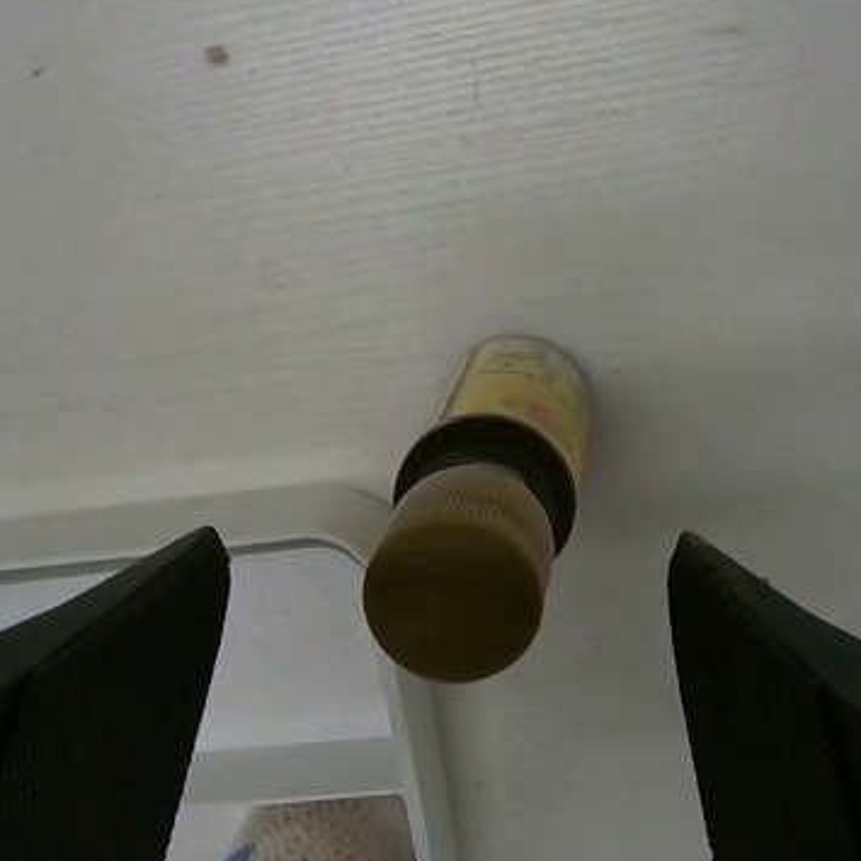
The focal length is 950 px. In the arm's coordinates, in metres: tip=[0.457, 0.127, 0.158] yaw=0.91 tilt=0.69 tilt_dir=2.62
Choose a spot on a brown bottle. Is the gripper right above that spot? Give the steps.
Brown bottle: pixel (454, 588)
Going straight down, the gripper lands at: (445, 551)
Error right in the image: about 0.003 m
Error up in the image: about -0.004 m
Image right, in the arm's axes = (cos(yaw), sin(yaw)) = (cos(0.91), sin(0.91)) = (0.614, 0.790)
Image up, in the arm's axes = (-sin(yaw), cos(yaw)) = (-0.790, 0.614)
Move = error right * image right + error up * image up = 0.003 * (0.614, 0.790) + (-0.004) * (-0.790, 0.614) = (0.005, 0.000) m
Goal = tip + move = (0.457, 0.127) + (0.005, 0.000) = (0.462, 0.127) m
Distance to move = sqrt(0.005^2 + 0.000^2) = 0.005 m
Lined up (within 0.02 m)? 0.005 < 0.02, so yes
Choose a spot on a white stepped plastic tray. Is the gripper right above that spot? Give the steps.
White stepped plastic tray: pixel (309, 716)
Going straight down, the gripper lands at: (445, 551)
Error right in the image: about -0.067 m
Error up in the image: about -0.106 m
Image right, in the arm's axes = (cos(yaw), sin(yaw)) = (cos(0.91), sin(0.91)) = (0.614, 0.790)
Image up, in the arm's axes = (-sin(yaw), cos(yaw)) = (-0.790, 0.614)
Move = error right * image right + error up * image up = -0.067 * (0.614, 0.790) + (-0.106) * (-0.790, 0.614) = (0.043, -0.118) m
Goal = tip + move = (0.457, 0.127) + (0.043, -0.118) = (0.500, 0.009) m
Distance to move = sqrt(0.043^2 + (-0.118)^2) = 0.126 m
Lined up (within 0.02 m)? 0.126 >= 0.02, so no
